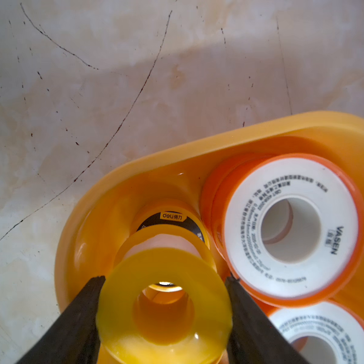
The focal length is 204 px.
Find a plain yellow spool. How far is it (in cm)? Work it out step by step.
Pixel: (163, 267)
Endpoints: (98, 305), (230, 305)
Span in the image = 230 - 98 = 132 px
Actual span ≈ 5.2 cm
Depth = focal length * actual span / span in the image = 204 * 5.2 / 132 = 8.0 cm
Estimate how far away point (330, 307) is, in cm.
10.0
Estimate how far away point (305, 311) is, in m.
0.10
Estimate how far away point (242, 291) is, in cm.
8.2
